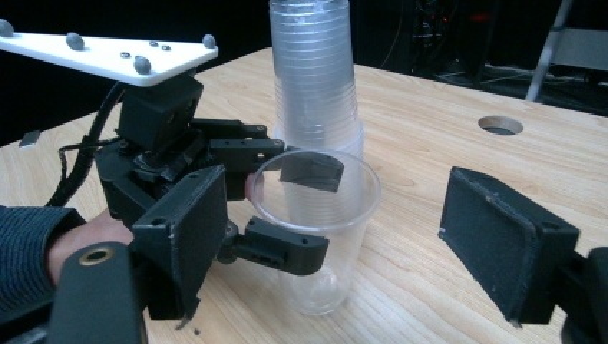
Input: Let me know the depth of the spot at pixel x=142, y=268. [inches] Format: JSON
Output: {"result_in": 2.6}
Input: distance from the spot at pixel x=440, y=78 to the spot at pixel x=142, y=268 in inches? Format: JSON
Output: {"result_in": 83.9}
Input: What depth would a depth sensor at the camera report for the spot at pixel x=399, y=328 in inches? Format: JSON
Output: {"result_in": 8.1}
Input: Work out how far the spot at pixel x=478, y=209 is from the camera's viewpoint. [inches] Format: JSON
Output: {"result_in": 3.2}
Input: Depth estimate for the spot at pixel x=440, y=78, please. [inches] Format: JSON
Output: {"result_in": 75.1}
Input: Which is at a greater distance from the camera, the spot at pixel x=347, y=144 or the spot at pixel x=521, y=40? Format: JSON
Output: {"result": "spot at pixel x=521, y=40"}
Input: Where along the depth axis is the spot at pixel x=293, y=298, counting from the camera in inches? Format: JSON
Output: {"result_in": 8.3}
